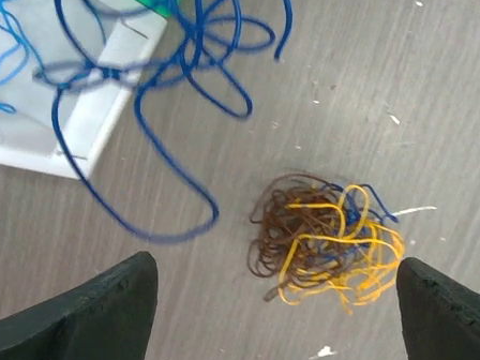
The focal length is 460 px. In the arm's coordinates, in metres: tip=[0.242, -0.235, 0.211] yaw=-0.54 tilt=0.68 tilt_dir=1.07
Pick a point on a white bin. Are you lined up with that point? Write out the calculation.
White bin: at (6, 138)
Going straight down, the gripper lands at: (288, 178)
Gap right in the picture: about -0.168 m
Gap up in the picture: about 0.032 m
Picture right, in the arm's axes = (cos(yaw), sin(yaw)) = (cos(-0.54), sin(-0.54)) = (0.858, -0.514)
Picture up, in the arm's axes = (-sin(yaw), cos(yaw)) = (0.514, 0.858)
Move = gap right * picture right + gap up * picture up = -0.168 * (0.858, -0.514) + 0.032 * (0.514, 0.858) = (-0.128, 0.114) m
Goal = tip + move = (0.242, -0.235) + (-0.128, 0.114) = (0.114, -0.121) m
Distance to move = sqrt((-0.128)^2 + 0.114^2) = 0.171 m
Lined up (within 0.02 m)? 0.171 >= 0.02, so no
